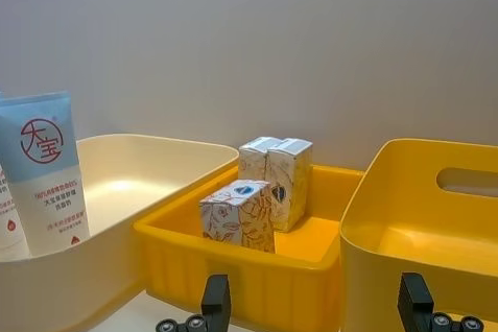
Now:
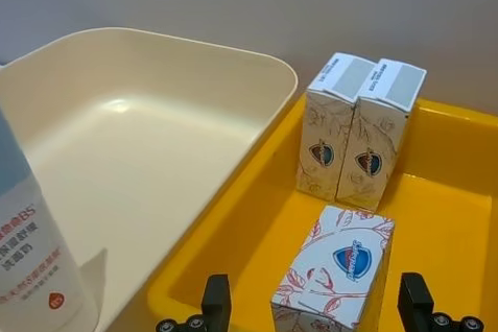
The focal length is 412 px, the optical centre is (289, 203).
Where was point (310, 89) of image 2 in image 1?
[240, 147]
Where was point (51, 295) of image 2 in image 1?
[73, 237]
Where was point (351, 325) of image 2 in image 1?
[236, 205]
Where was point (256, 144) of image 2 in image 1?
[207, 176]
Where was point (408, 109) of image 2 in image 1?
[295, 154]
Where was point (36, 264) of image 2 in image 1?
[70, 214]
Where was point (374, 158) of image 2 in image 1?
[281, 189]
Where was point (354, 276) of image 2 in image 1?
[243, 194]
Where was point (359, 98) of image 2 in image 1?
[268, 150]
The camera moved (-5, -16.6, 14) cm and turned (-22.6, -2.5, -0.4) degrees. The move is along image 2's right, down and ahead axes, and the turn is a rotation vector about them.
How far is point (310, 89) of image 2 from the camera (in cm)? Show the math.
Match in image 1: (240, 147)
Lens distortion: small
With the camera's turn undone = (240, 147) rotated by (22.6, 2.5, 0.4) degrees = (254, -38)
Parallax in y = -38 - 89 = -127 px
Pixels from centre = -38 - 203 = -241 px
Depth = (focal length · move down - pixels from centre · move ahead) / parallax = (412 · (-16.6) - (-241) · 14) / (-127) = (-6839.2 - (-3374)) / (-127) = -3465.2 / (-127) = 27.3 cm
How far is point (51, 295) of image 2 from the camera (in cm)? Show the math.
Match in image 1: (73, 237)
Lens distortion: small
With the camera's turn undone = (73, 237) rotated by (22.6, 2.5, 0.4) degrees = (86, 70)
Parallax in y = 70 - 295 = -225 px
Pixels from centre = 70 - 203 = -133 px
Depth = (focal length · move down - pixels from centre · move ahead) / parallax = (412 · (-16.6) - (-133) · 14) / (-225) = (-6839.2 - (-1862)) / (-225) = -4977.2 / (-225) = 22.1 cm
